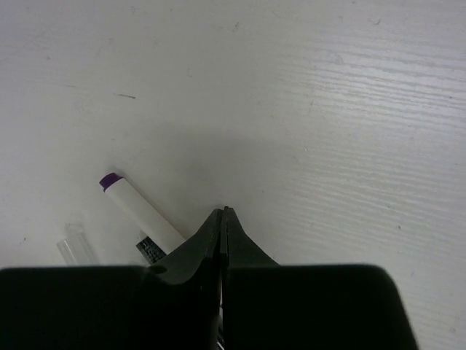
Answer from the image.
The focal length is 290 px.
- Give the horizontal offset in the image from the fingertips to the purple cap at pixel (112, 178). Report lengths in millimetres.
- It comes to 62 millimetres left.
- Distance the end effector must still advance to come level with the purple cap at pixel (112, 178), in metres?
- 0.020 metres ahead.
